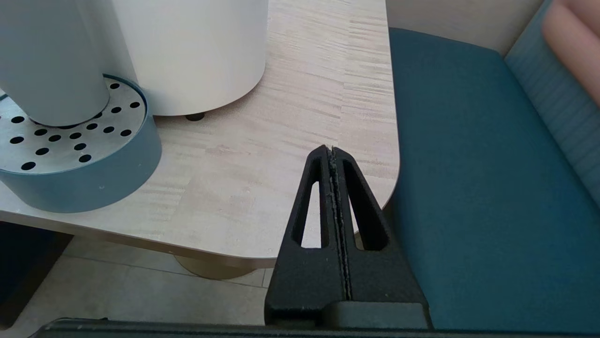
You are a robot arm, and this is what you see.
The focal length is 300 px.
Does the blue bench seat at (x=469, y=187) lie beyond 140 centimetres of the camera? nope
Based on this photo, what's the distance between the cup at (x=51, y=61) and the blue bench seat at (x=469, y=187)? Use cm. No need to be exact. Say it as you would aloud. seventy-six centimetres
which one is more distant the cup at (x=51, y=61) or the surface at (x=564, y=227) the surface at (x=564, y=227)
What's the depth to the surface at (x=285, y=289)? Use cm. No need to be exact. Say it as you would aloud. seven centimetres
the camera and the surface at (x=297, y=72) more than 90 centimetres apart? nope
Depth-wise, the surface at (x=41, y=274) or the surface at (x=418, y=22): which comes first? the surface at (x=41, y=274)
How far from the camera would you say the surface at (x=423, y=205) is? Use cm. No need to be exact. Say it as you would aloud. sixty-six centimetres
